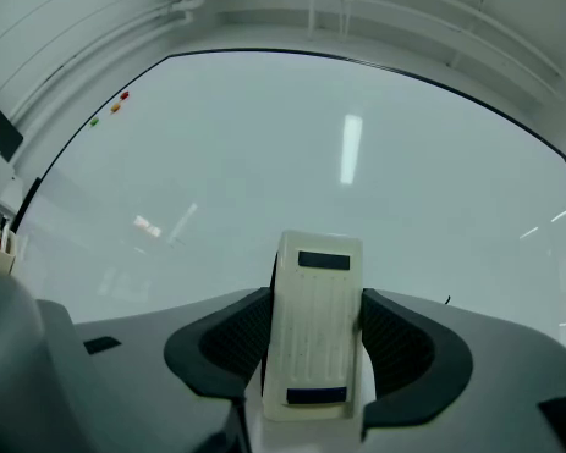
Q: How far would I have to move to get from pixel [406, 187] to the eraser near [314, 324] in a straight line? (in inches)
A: About 5.7 inches.
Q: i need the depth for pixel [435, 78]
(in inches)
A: About 32.3 inches.
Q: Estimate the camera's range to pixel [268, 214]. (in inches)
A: About 6.4 inches.
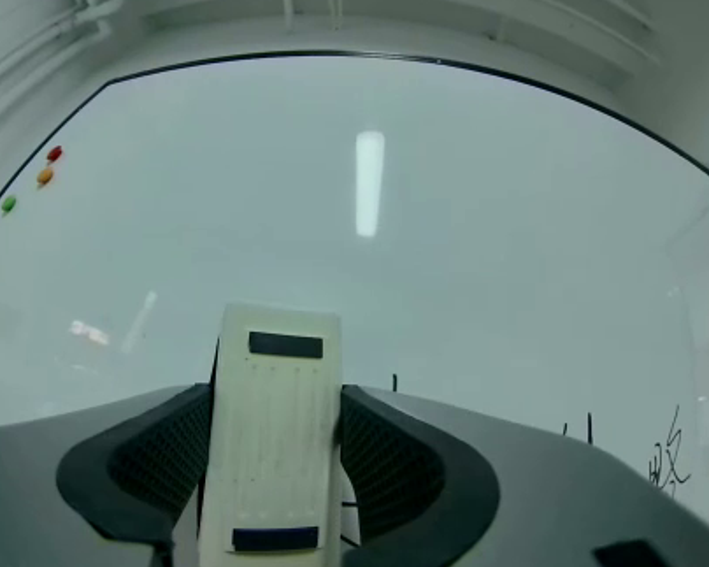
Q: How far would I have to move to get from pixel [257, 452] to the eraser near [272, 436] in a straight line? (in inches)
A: About 0.4 inches.
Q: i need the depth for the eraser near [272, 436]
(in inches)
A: About 3.9 inches.
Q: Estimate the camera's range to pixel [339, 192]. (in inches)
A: About 7.2 inches.
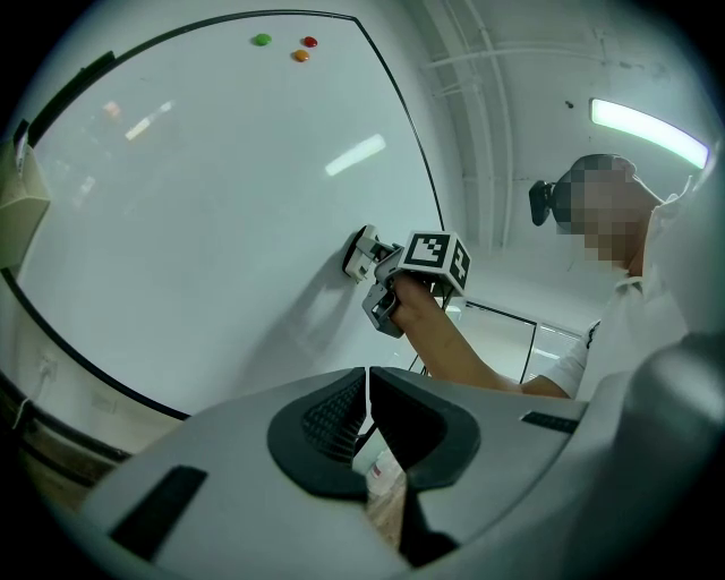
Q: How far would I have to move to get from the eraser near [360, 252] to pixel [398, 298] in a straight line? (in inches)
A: About 5.0 inches.
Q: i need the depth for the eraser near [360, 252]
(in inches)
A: About 12.8 inches.
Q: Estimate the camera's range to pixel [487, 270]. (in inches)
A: About 83.3 inches.
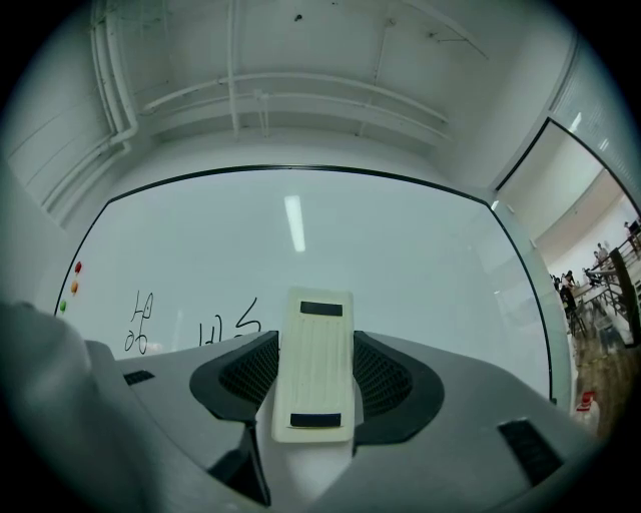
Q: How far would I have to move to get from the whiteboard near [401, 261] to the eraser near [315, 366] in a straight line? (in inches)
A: About 5.8 inches.
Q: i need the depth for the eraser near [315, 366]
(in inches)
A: About 3.7 inches.
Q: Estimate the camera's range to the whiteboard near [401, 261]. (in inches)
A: About 6.7 inches.
